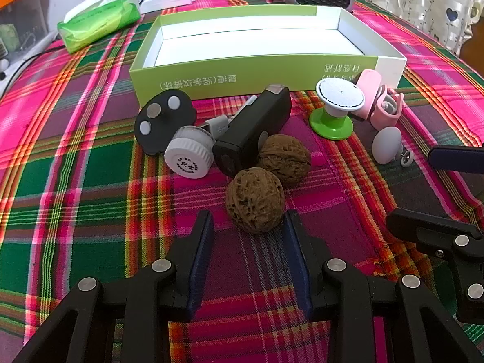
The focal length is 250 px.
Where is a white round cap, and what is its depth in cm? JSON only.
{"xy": [189, 158], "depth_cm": 13.3}
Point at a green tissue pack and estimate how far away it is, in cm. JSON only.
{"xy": [99, 23], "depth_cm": 30.6}
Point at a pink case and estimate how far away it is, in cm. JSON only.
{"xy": [381, 105], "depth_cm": 17.1}
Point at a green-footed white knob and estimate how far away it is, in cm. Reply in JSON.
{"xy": [338, 105], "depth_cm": 14.5}
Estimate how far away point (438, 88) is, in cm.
22.2
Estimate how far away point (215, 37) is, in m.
0.280
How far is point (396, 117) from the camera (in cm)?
16.0
